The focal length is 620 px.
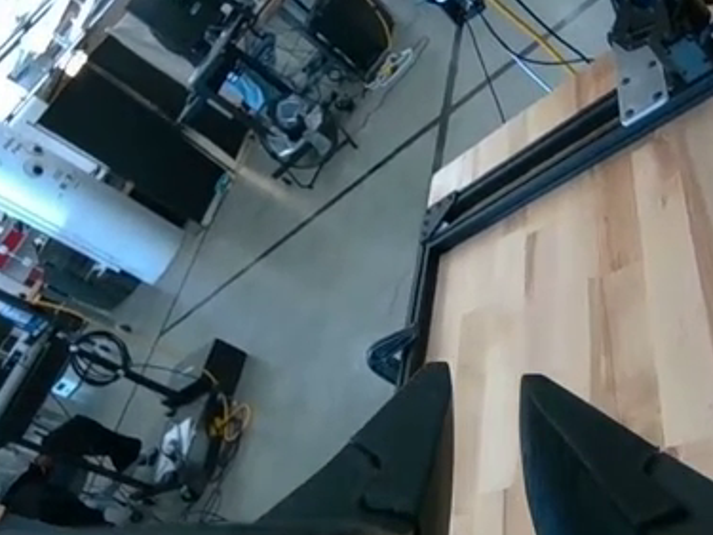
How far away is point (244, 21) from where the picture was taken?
14.363 ft

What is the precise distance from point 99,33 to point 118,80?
0.381m

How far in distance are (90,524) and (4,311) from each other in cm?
123.0

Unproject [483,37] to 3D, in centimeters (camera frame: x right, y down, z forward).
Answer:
(73.9, -132.6, 353.3)

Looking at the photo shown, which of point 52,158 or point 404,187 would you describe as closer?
point 404,187

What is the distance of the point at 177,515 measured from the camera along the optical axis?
323.2cm

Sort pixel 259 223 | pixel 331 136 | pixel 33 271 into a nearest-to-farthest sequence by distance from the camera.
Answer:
1. pixel 331 136
2. pixel 259 223
3. pixel 33 271

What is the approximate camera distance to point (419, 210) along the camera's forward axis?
3.005m

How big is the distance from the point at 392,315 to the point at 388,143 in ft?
4.877

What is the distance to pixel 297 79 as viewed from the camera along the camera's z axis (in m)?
4.816

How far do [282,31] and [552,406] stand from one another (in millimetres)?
5075

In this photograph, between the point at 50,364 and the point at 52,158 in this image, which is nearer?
the point at 50,364

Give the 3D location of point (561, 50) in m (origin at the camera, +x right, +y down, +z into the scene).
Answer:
(0.441, -0.466, 1.294)

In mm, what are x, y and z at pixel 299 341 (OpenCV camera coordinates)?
(-292, 393, 3296)

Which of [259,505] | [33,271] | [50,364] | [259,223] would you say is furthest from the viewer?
[33,271]

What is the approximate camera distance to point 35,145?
532.4 cm

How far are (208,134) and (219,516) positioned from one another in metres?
3.730

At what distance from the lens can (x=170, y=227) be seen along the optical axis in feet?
19.423

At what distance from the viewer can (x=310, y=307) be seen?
11.195ft

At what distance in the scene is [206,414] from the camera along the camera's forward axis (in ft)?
11.256

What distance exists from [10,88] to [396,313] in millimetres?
4178

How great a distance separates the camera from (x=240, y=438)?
127.10 inches

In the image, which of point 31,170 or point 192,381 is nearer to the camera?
point 192,381
